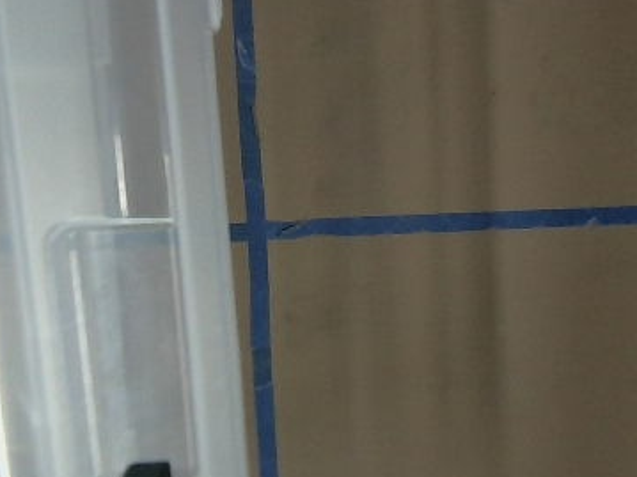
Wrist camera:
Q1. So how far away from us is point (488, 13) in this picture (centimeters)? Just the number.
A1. 39.8

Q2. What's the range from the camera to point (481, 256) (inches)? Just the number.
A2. 16.7

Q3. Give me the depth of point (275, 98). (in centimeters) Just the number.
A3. 40.8

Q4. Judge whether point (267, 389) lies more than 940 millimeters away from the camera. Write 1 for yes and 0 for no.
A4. 0

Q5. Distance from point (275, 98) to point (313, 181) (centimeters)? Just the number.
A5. 4.6

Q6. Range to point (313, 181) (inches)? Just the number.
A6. 16.4

